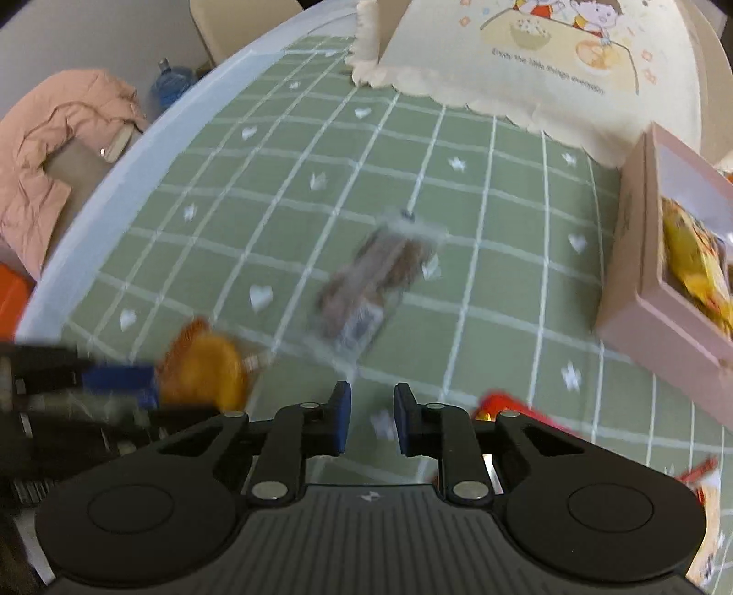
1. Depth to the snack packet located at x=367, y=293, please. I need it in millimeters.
~199 mm
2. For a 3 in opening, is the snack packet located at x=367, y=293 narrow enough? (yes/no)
yes
